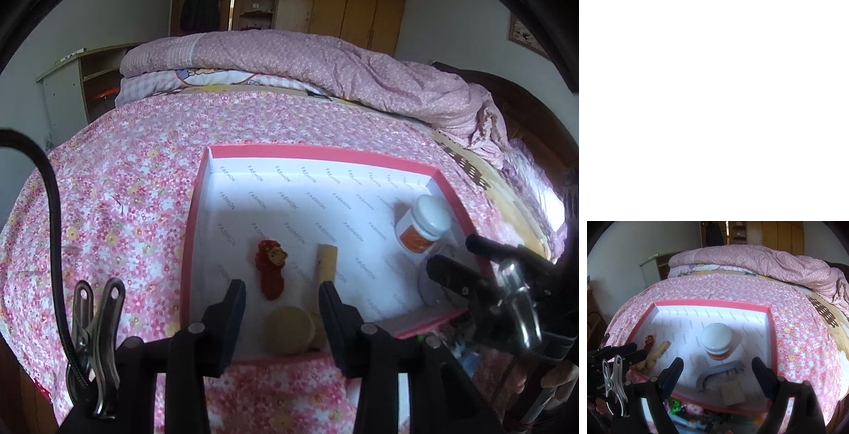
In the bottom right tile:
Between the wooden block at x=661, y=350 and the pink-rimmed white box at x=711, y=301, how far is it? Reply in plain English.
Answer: As the crow flies, the pink-rimmed white box at x=711, y=301 to the wooden block at x=661, y=350 is 13.7 centimetres.
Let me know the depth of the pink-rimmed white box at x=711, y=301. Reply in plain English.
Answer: In camera coordinates, the pink-rimmed white box at x=711, y=301 has a depth of 20.3 centimetres.
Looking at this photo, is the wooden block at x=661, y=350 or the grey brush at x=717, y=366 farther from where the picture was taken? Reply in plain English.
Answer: Between the wooden block at x=661, y=350 and the grey brush at x=717, y=366, the more distant from the lens is the wooden block.
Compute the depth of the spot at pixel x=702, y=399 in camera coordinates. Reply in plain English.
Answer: In this image, the depth of the spot at pixel x=702, y=399 is roughly 11.9 centimetres.
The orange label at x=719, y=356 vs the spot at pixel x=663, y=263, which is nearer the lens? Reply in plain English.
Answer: Between the orange label at x=719, y=356 and the spot at pixel x=663, y=263, the one that comes first in depth is the orange label at x=719, y=356.
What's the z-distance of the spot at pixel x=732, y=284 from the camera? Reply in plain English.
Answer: The camera sees the spot at pixel x=732, y=284 at a depth of 38.3 centimetres.
